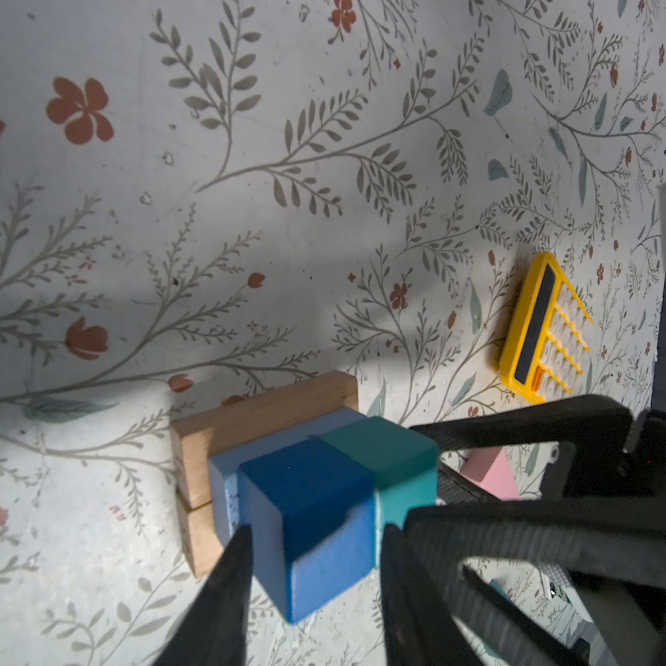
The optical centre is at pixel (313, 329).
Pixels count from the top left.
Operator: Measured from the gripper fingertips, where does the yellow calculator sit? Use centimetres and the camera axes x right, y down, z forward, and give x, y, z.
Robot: (16.2, -4.6, 16.4)
